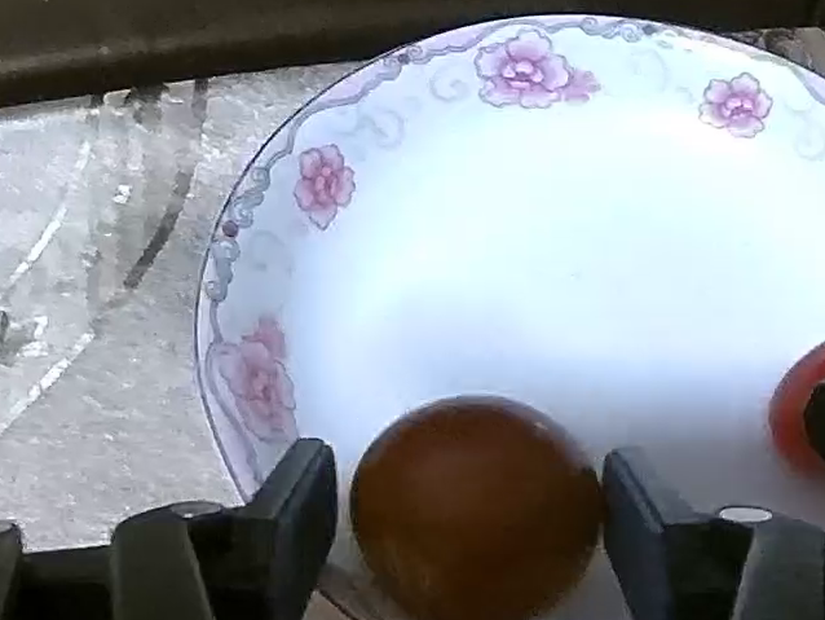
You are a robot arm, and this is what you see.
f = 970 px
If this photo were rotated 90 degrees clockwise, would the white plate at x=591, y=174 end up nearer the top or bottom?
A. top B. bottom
B. bottom
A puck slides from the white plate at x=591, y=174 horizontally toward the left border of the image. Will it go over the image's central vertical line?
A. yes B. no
A. yes
